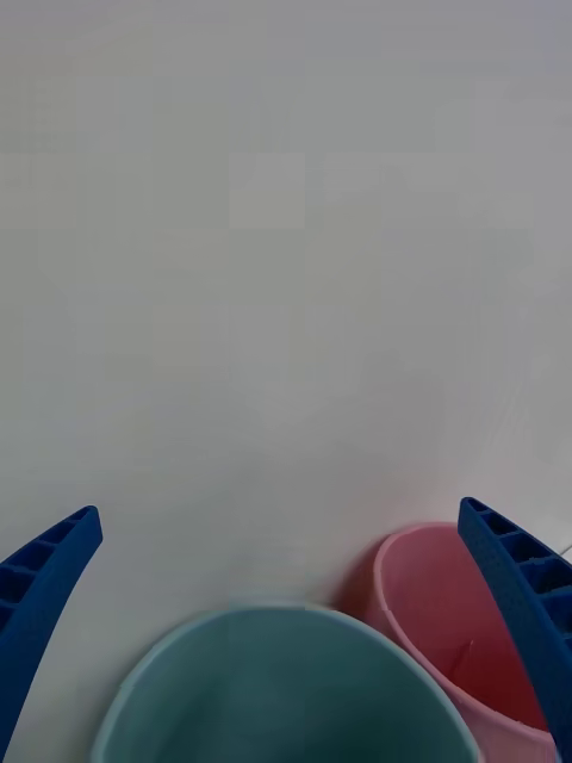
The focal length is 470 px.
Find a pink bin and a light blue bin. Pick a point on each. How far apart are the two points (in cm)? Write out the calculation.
Pink bin: at (428, 591), depth ≈ 38.1 cm
Light blue bin: at (256, 684), depth ≈ 27.1 cm
Offset across the image ≈ 13.4 cm
Depth offset = 38.1 - 27.1 = 11.0 cm
Distance = √(offset across the image² + depth offset²) = √(13.4² + 11.0²) = 17.3 cm
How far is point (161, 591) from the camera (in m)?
0.226
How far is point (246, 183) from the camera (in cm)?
17.4
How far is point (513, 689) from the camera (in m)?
0.359
